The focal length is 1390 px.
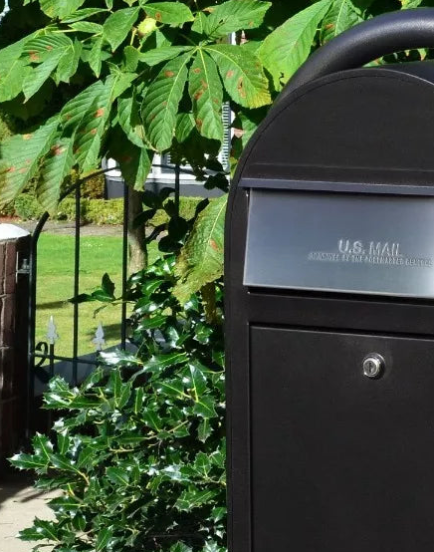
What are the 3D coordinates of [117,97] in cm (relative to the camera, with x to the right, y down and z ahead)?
(-22, -40, 311)

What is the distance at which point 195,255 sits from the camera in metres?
3.12

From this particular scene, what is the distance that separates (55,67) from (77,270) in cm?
338

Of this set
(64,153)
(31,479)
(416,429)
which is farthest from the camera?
(31,479)

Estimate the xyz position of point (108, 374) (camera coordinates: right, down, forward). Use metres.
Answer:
(-0.31, 0.28, 4.02)

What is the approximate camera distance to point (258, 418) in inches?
71.6

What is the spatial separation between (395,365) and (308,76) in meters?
0.46

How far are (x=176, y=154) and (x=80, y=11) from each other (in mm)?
414

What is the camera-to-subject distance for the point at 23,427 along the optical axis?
7.97 metres

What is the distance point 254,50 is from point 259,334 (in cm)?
141

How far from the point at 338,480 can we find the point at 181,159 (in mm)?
1784

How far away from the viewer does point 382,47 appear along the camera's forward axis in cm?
189

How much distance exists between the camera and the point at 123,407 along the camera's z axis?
383 centimetres

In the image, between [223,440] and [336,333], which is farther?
[223,440]

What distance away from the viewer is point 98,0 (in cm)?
381

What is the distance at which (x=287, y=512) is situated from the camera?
1.80 meters

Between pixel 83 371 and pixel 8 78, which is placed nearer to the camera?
pixel 8 78

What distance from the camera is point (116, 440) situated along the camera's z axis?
3.74m

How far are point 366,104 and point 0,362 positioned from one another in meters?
6.16

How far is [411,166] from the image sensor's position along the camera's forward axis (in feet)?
5.53

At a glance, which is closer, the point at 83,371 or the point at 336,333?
the point at 336,333

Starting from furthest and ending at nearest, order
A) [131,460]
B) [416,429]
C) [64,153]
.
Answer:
[131,460], [64,153], [416,429]

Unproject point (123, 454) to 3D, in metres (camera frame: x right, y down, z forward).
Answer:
(-0.26, 0.49, 3.82)
